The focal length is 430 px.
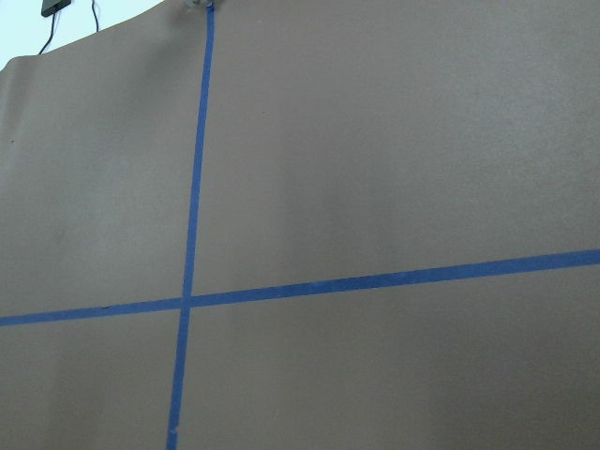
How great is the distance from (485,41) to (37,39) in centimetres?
89.4

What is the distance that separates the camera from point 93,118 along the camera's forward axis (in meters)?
0.539

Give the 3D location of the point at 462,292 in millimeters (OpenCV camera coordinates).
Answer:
(114, 49, 305)

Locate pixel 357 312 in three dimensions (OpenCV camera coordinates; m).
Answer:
(0.044, 0.068, 0.328)

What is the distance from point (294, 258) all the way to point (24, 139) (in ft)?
1.471

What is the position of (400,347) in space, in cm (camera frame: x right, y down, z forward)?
(7.1, 8.8, 30.7)

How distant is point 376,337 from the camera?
31.6 centimetres

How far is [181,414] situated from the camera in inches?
13.85

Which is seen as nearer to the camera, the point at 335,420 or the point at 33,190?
the point at 335,420

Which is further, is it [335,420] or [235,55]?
[235,55]

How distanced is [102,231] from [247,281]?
0.192 metres

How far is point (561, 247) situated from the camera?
0.292m

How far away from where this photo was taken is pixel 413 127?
14.43 inches

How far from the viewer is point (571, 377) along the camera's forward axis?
0.866 feet

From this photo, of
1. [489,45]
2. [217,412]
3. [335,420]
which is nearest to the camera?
[335,420]

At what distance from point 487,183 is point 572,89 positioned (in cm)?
9.7

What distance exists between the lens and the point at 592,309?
272 mm

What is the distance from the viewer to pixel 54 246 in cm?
48.2

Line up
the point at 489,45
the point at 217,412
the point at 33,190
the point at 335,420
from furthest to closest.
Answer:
the point at 33,190 → the point at 489,45 → the point at 217,412 → the point at 335,420

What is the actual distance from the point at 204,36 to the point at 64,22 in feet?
1.775

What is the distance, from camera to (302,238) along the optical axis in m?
0.369

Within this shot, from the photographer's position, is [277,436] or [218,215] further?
[218,215]

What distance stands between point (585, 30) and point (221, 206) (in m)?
0.338
